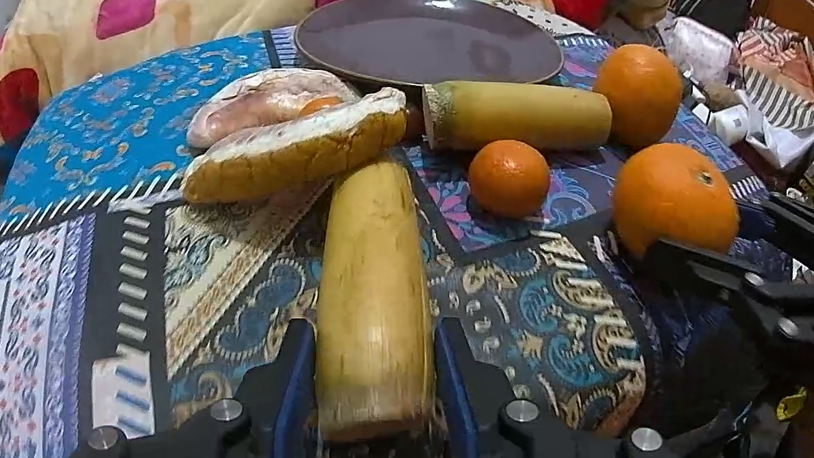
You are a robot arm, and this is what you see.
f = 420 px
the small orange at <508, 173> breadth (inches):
1.4
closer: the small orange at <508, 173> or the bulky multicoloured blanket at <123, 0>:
small orange
